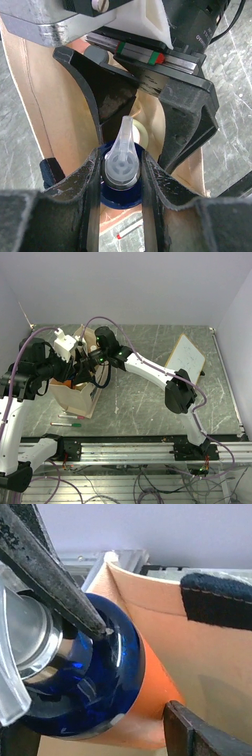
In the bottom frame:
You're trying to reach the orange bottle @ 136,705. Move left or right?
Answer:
right
